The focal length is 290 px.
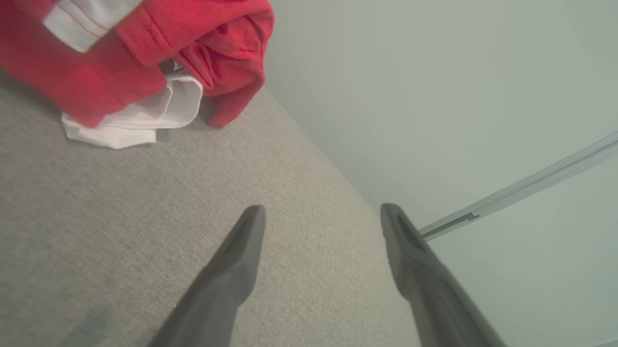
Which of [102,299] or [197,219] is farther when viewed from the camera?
[197,219]

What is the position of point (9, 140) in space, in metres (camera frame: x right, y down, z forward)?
(-0.145, -0.016, 0.142)

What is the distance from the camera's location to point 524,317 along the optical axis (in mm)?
1053

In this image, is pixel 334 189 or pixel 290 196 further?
pixel 334 189

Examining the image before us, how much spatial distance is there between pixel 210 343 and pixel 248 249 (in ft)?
0.088

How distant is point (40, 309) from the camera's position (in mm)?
124

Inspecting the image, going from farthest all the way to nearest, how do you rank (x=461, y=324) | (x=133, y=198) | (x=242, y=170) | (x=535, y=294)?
1. (x=535, y=294)
2. (x=242, y=170)
3. (x=133, y=198)
4. (x=461, y=324)

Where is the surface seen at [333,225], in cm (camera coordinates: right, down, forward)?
(2.8, 6.1, 34.1)

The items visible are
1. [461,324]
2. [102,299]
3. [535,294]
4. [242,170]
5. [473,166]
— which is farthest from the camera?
[535,294]

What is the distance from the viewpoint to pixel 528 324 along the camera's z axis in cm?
107.4

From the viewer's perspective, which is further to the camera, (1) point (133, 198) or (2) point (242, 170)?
(2) point (242, 170)

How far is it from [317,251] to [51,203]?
20.6cm

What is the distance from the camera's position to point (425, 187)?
0.781 m

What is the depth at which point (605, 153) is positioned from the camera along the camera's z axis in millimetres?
678

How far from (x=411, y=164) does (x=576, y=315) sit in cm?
97.6

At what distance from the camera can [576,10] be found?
0.515m

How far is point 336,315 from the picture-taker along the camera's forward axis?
26.0 cm

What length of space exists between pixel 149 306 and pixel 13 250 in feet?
0.209

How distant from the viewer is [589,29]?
53.1cm

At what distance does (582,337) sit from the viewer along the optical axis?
1093mm

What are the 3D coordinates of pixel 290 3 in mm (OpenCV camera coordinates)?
(-37, -328, 563)

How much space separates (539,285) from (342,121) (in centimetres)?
92.1

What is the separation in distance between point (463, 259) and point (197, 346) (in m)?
1.038
